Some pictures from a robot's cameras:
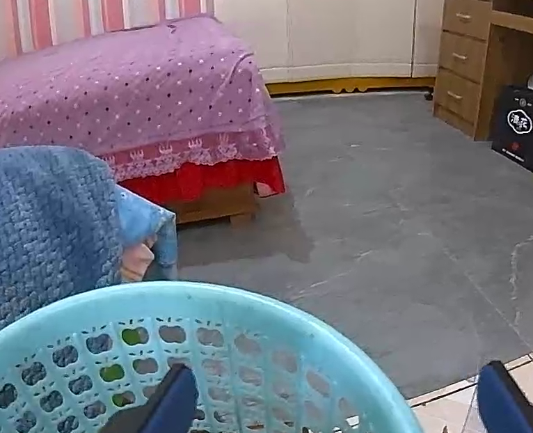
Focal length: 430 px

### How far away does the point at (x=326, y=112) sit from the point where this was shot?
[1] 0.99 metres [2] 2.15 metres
2

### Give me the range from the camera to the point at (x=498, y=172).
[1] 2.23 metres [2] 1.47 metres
2

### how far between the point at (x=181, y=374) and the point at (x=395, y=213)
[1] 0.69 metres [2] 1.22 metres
2

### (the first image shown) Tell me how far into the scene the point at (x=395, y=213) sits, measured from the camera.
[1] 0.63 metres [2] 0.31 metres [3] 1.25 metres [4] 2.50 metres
3

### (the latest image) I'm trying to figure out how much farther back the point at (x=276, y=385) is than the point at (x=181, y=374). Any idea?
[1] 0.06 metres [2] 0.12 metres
2

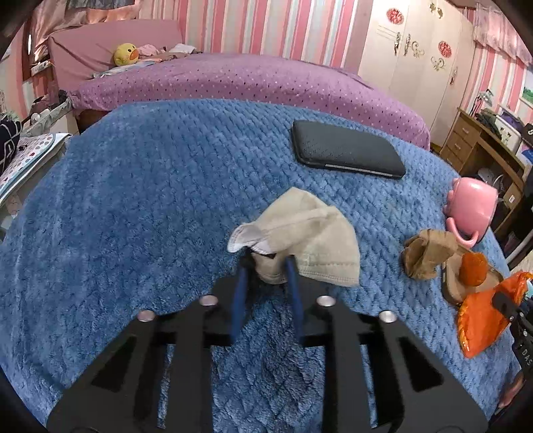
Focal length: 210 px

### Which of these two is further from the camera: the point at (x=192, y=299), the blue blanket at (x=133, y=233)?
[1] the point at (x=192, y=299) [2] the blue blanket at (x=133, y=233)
2

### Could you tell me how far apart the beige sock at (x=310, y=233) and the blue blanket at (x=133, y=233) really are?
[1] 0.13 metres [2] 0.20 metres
1

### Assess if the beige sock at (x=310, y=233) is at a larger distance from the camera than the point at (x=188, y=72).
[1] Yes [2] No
2

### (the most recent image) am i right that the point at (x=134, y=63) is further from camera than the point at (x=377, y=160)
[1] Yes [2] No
1

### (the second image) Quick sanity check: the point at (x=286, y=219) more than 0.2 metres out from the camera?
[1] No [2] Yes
1

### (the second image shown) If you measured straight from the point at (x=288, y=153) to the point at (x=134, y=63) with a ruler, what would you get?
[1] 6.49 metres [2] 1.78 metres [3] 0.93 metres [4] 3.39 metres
2

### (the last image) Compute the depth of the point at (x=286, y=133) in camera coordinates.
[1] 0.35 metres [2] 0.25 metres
2

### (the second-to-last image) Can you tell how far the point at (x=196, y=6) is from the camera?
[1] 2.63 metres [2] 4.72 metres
1

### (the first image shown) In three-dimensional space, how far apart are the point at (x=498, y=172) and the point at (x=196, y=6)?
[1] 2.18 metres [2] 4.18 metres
1

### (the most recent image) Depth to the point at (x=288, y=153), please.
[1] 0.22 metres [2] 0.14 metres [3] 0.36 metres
1

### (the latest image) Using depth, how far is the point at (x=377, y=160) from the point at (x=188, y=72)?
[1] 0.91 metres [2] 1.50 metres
1

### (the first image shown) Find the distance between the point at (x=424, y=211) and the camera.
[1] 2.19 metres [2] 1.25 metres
2

